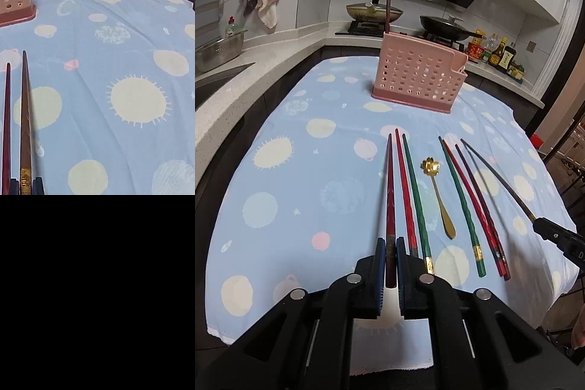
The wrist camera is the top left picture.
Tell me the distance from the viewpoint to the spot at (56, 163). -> Depth: 0.179 m.
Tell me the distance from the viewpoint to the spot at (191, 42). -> Depth: 0.314 m.
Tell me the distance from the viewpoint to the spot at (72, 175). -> Depth: 0.173 m.
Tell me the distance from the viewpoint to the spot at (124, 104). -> Depth: 0.225 m.
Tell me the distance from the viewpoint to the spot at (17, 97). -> Depth: 0.227 m.
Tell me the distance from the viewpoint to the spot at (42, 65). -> Depth: 0.262 m.
